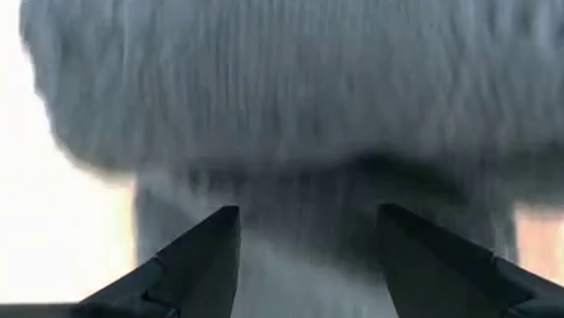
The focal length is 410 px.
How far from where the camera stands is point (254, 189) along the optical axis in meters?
0.102

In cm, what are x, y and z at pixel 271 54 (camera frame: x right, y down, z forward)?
(-0.3, -2.5, 9.7)

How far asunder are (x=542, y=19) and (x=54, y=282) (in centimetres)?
16.5

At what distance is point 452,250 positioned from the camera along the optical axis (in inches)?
3.04

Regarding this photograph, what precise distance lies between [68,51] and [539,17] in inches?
4.41

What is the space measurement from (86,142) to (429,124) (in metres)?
0.084

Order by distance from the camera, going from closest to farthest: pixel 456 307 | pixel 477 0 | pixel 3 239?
pixel 456 307
pixel 477 0
pixel 3 239

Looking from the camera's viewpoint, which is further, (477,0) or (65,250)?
(65,250)

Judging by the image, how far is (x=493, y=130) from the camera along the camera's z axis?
0.096 metres

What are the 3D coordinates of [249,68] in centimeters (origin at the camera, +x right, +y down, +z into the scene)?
(-0.8, -2.1, 9.7)

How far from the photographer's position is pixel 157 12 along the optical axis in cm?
9.8

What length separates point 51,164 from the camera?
0.456ft

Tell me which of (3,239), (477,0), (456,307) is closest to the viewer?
(456,307)

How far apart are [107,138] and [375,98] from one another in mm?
66

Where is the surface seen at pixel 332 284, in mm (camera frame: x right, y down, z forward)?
(13, 32, 106)

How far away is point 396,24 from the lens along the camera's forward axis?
0.096 metres

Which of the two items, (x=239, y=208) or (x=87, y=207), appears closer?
(x=239, y=208)

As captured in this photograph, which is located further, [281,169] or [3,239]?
[3,239]

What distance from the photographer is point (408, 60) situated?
3.77 inches

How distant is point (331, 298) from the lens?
10.7cm

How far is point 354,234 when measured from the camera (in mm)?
105
